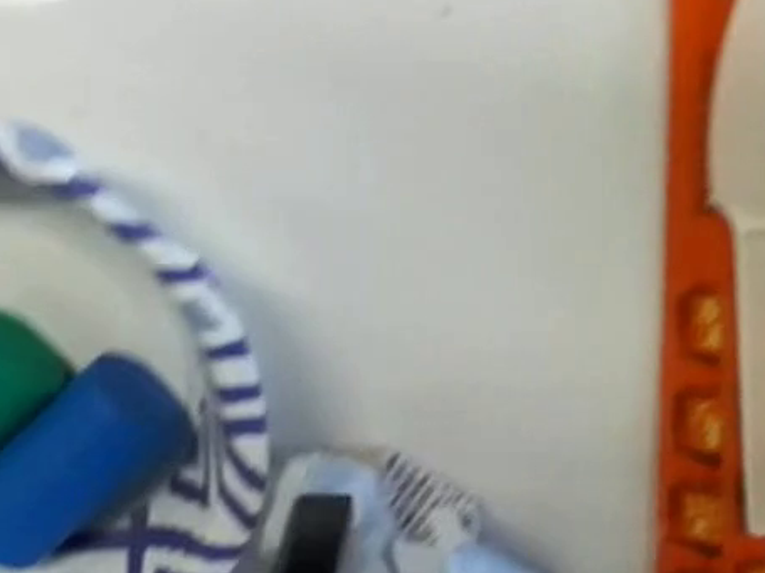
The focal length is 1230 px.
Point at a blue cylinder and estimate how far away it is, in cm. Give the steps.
Position in the image: (108, 439)
Opposite edges: (25, 426), (110, 515)
Apparent size = sqrt((110 - 25)**2 + (515 - 426)**2) = 123 px
Actual size ~ 3.2 cm
Distance from the camera = focal length * actual size / apparent size = 1230 * 3.2 / 123 = 32.0 cm
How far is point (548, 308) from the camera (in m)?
0.307
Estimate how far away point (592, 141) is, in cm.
28.9
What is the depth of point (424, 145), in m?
0.293
